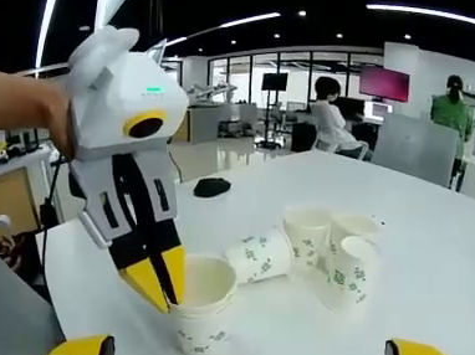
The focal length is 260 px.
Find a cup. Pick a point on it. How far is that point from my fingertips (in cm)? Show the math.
Where the fingertips would meet: at (268, 325), depth ≈ 12.8 cm
Cup: at (259, 257), depth ≈ 34.0 cm
Forward = object depth - fingertip depth = 34.0 - 12.8 = 21.2 cm
Right of the fingertips ≈ 0.5 cm
Down from the fingertips ≈ -0.4 cm
Distance = √(forward² + right² + down²) = √(21.2² + 0.5² + (-0.4)²) = 21.2 cm
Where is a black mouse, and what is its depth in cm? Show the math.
Pixel: (209, 188)
Opposite edges: (194, 188), (229, 188)
Apparent size = 229 - 194 = 35 px
Physical size ≈ 8.8 cm
Distance from the camera = focal length × physical size / apparent size = 260 × 8.8 / 35 = 65.4 cm
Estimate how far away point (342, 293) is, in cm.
29.9
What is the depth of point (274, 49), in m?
4.988
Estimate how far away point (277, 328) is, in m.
0.289
